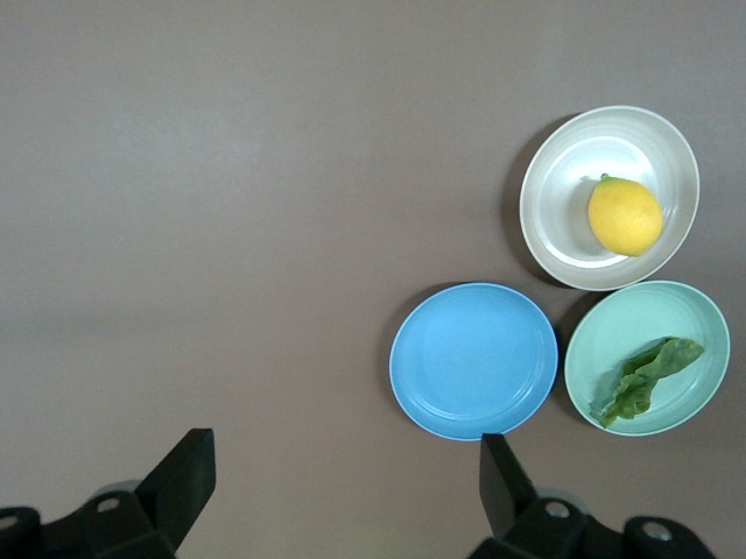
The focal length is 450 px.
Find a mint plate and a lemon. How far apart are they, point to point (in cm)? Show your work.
Mint plate: pixel (691, 318), depth ≈ 53.4 cm
Lemon: pixel (626, 216), depth ≈ 45.3 cm
Difference in the image plane ≈ 16.5 cm
Depth difference = 53.4 − 45.3 = 8.1 cm
Straight-line distance = √(difference in the image plane² + depth difference²) = √(16.5² + 8.1²) = 18.4 cm
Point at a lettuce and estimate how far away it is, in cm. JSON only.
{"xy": [647, 376], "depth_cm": 53.9}
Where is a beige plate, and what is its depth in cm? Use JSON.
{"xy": [548, 238], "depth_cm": 50.8}
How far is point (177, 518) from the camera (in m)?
0.122
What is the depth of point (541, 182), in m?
0.493
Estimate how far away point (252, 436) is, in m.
0.569
